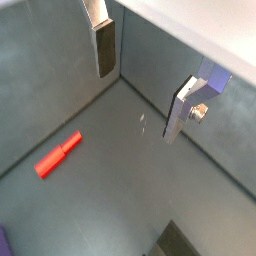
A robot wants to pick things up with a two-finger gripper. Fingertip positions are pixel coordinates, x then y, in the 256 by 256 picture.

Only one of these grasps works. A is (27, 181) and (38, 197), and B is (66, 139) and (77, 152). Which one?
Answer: B

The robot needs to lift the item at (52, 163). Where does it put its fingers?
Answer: [[57, 144], [68, 166]]

